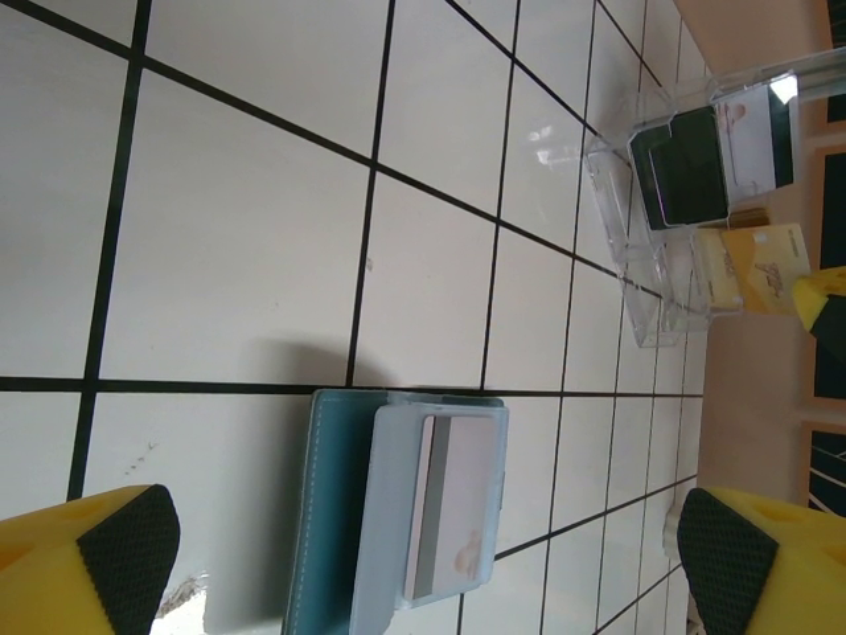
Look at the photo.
Compared with the jaws, the teal cover located at (337, 516) is off to the left.
In the wrist camera image, the vertical offset of the teal cover located at (337, 516) from the gripper's pointing line is 0.082m down.
For the fingertips to be even with the teal cover located at (337, 516), the arm must advance 0.075m.
